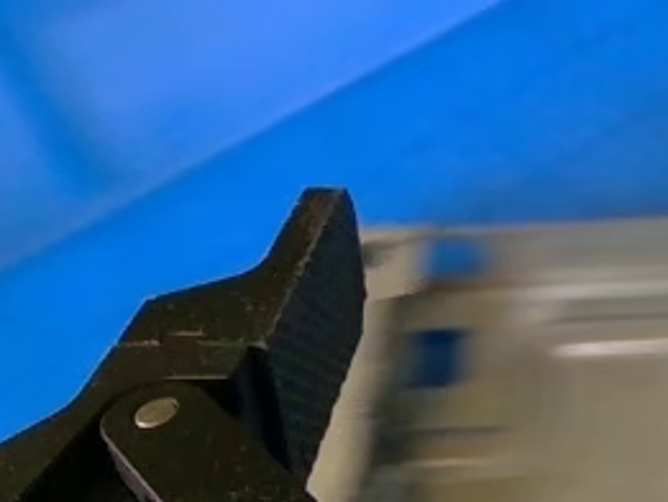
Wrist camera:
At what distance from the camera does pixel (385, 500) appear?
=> about 24.0cm
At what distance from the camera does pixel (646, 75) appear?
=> about 30.4cm
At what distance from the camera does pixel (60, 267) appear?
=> about 32.2cm
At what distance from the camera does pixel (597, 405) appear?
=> about 23.8cm
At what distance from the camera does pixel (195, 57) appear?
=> about 31.4cm
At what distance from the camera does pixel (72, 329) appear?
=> about 30.5cm
